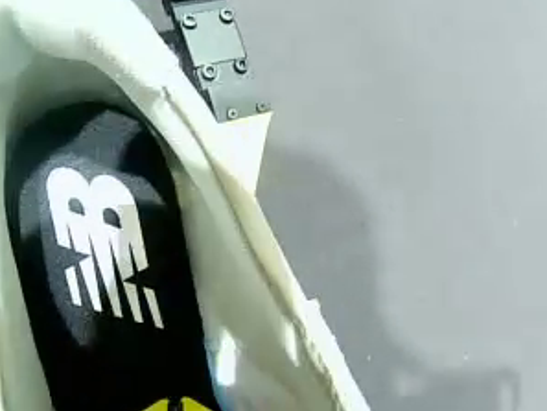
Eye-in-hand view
Check whether the distance from the camera to the insole near (105, 253) is below 70 mm.
No.

Relative to the camera, is the spot at (48, 201) nearer than the spot at (341, 174)?
Yes.

Looking at this photo, is the spot at (435, 295) farther from the camera than the spot at (100, 340)?
Yes.

Can you see whether the spot at (159, 231) or the spot at (406, 74) is farther from the camera?
The spot at (406, 74).

At what distance from the camera does the spot at (463, 330) appear? (in mm)
201 mm.

Find the distance between the spot at (406, 74) and the insole near (105, 253). (in mm)
191 mm.

